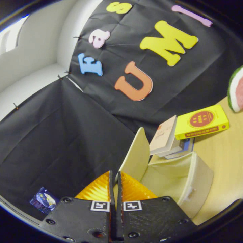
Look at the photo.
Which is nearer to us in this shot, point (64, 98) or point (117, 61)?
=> Point (117, 61)
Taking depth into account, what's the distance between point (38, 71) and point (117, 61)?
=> Around 149.3 centimetres
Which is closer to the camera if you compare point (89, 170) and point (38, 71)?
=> Point (89, 170)
